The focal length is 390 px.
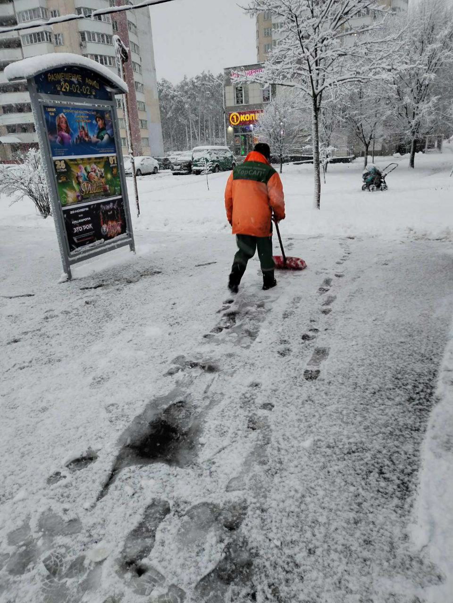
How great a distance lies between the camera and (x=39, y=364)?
323cm

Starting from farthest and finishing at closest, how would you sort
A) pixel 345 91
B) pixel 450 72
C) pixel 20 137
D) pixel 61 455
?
1. pixel 20 137
2. pixel 450 72
3. pixel 345 91
4. pixel 61 455

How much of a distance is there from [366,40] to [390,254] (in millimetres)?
5568

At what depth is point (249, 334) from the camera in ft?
11.6

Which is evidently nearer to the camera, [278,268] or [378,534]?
[378,534]

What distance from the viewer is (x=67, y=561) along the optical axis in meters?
1.63

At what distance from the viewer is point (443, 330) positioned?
11.1ft

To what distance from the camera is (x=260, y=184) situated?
4258 millimetres

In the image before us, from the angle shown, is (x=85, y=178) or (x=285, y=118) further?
(x=285, y=118)

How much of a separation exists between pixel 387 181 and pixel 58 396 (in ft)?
57.7

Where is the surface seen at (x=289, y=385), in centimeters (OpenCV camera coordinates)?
(45, 60, 274)

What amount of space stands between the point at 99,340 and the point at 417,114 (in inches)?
887

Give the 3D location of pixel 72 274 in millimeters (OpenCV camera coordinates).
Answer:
(-2282, -402, 5707)

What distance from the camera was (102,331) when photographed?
380cm

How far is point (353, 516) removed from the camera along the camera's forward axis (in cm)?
175

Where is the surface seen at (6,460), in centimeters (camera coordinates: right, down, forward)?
(-125, 91, 219)

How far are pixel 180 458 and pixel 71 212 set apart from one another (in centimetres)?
421

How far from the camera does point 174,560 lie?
160cm

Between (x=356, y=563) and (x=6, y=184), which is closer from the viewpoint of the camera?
(x=356, y=563)

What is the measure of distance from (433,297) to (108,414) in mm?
3472

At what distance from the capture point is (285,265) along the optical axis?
5340 millimetres

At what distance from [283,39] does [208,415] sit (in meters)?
9.25

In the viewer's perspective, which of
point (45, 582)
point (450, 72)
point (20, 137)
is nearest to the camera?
point (45, 582)
